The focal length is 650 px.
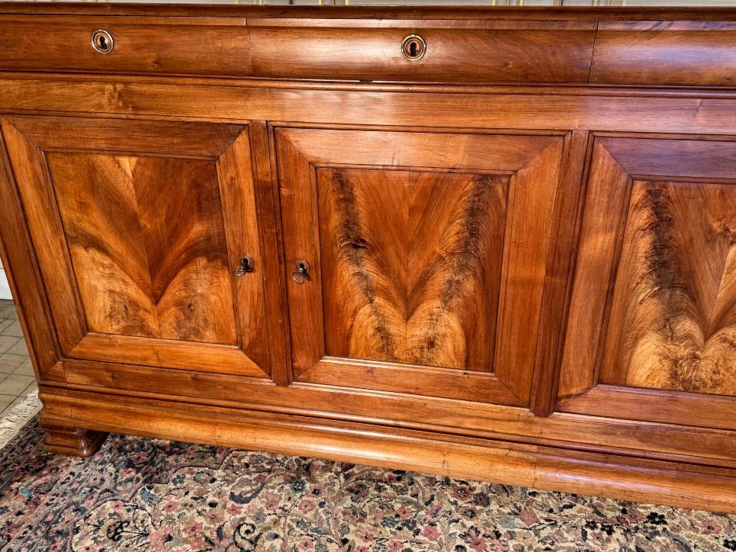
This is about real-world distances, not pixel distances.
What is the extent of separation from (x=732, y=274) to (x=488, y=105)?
0.44m

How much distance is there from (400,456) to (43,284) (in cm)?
73

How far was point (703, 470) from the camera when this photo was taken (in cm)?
112

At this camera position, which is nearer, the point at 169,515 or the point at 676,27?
the point at 676,27

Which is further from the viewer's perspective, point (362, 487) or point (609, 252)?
point (362, 487)

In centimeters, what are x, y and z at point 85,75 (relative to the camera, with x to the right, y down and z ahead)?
(-44, -31, 100)

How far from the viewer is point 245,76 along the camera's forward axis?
95 centimetres

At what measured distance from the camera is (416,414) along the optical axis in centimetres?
117

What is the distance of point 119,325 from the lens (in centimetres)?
122

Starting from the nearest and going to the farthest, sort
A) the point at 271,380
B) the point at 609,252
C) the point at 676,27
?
the point at 676,27 → the point at 609,252 → the point at 271,380

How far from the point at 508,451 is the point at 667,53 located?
0.69 metres

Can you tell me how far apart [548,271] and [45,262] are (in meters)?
0.88

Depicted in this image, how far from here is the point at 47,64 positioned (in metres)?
0.99

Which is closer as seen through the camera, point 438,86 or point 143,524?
point 438,86

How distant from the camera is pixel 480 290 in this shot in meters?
1.05

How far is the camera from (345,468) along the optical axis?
1322mm

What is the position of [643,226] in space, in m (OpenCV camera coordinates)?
(0.40, -0.07, 0.95)

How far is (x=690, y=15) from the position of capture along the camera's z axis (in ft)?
2.63

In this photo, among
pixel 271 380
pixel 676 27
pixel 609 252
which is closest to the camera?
pixel 676 27

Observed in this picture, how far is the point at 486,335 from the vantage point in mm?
1085

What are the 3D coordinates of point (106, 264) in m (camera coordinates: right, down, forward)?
(-0.47, -0.02, 1.17)

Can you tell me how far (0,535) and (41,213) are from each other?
0.59 m

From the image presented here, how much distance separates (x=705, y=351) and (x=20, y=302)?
120cm
